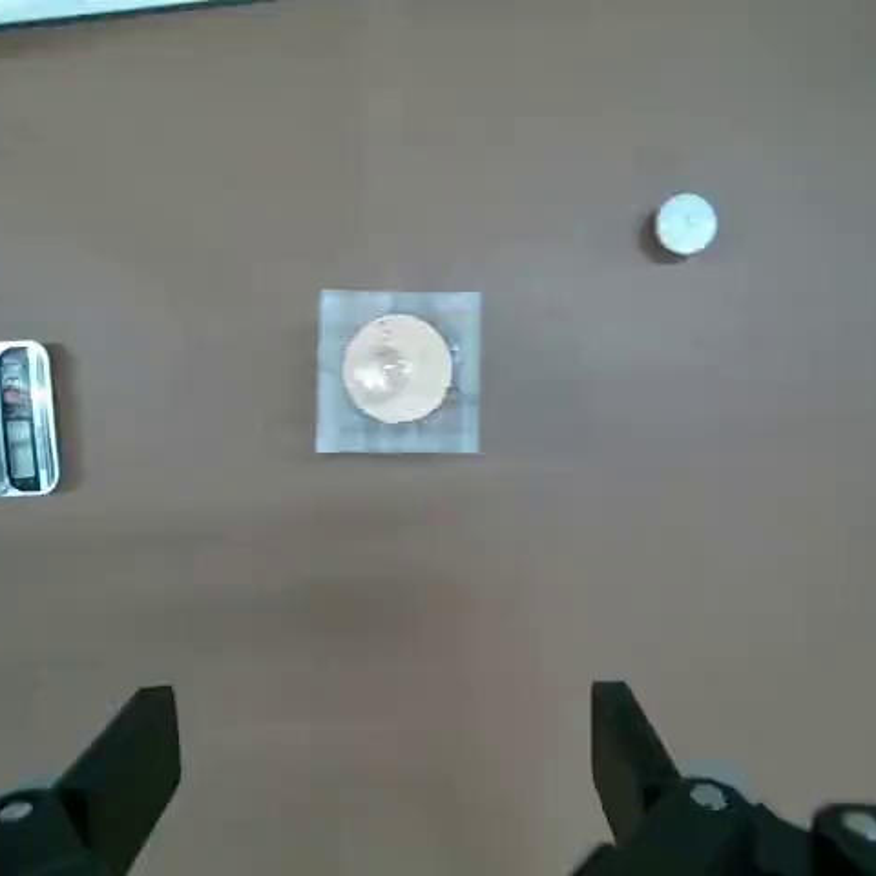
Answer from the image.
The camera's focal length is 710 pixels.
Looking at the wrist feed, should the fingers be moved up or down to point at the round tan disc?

up

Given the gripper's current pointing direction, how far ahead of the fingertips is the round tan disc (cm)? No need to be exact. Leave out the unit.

40

